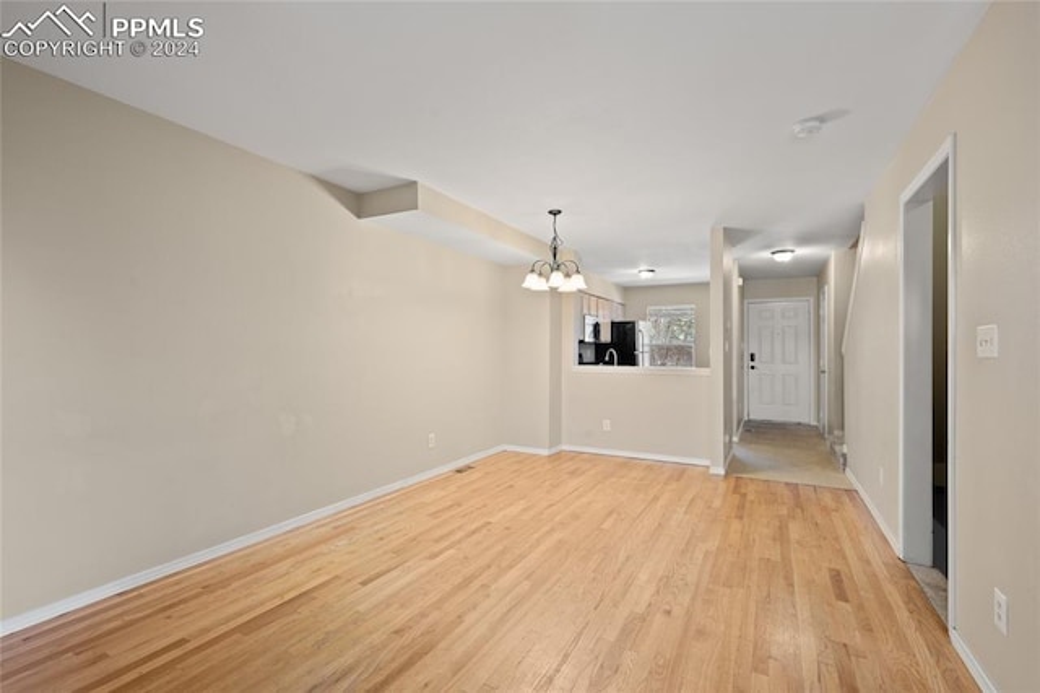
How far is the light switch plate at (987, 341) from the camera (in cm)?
166.7
